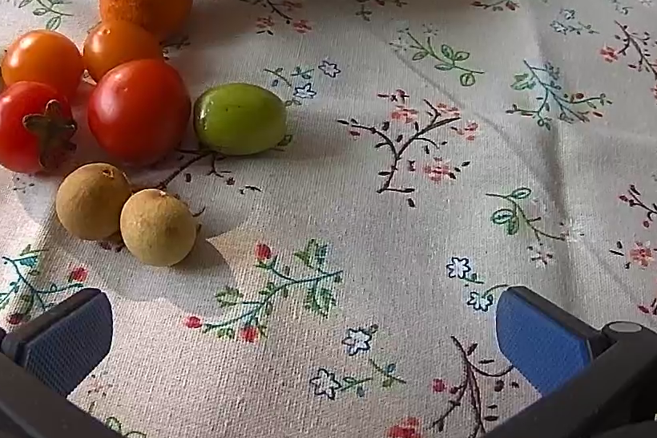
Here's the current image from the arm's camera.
true width of the green fruit located at (235,117) ... 1.3 inches
range to the green fruit located at (235,117) ... 8.3 inches
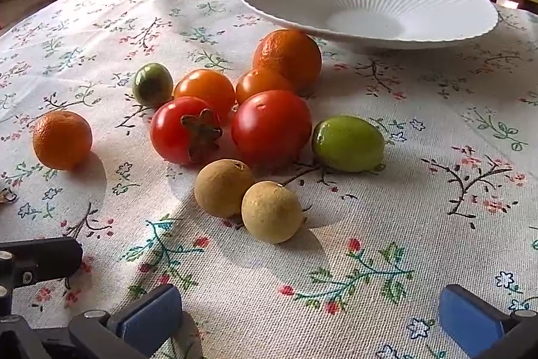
range to the white ribbed plate located at (363,1) ... 12.9 inches
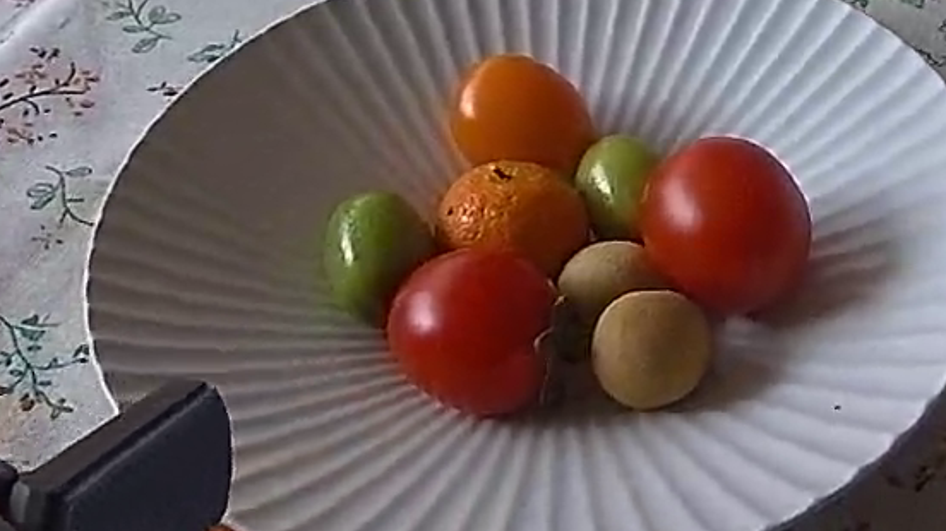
range to the white plate located at (350,475) ... 9.6 inches
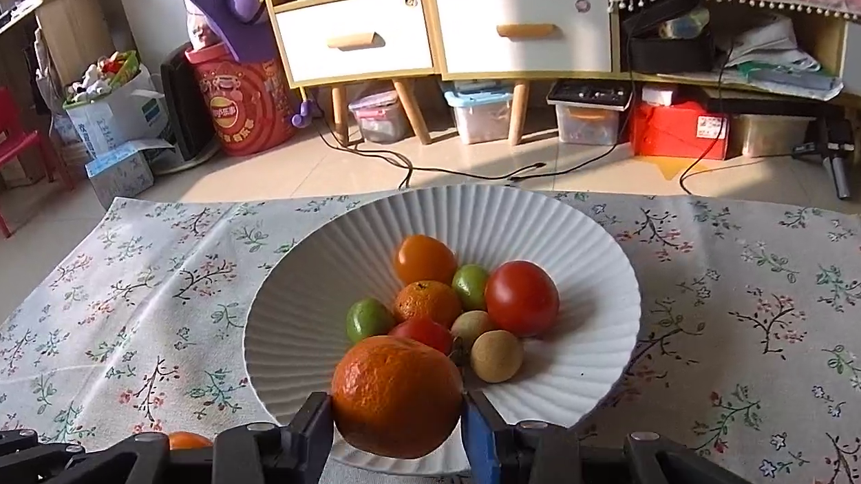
range to the red tomato located at (520,293) ... 9.5 inches
